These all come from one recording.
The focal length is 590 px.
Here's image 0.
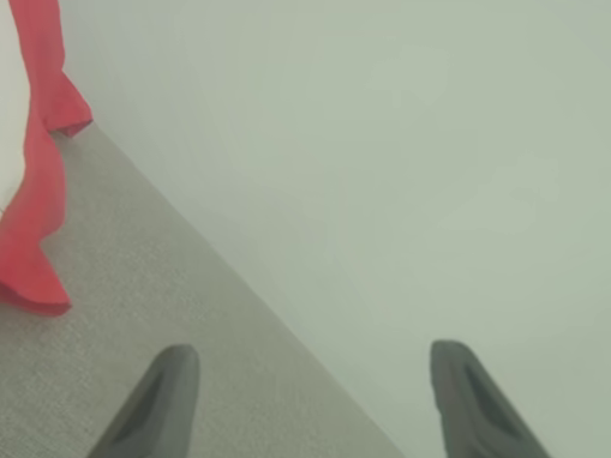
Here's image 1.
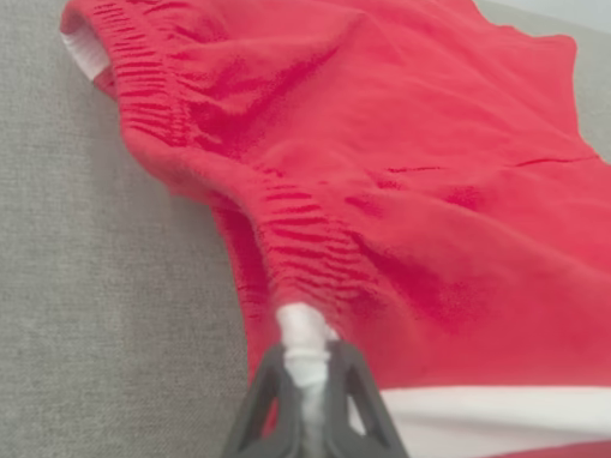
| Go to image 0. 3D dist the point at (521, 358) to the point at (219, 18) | 54.9cm. |
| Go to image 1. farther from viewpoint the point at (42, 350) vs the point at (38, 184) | The point at (38, 184). |
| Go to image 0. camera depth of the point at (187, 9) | 62.5cm. |
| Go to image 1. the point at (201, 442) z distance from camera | 15.5cm. |
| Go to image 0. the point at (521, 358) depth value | 75.9cm. |
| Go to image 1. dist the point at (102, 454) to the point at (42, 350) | 3.3cm. |
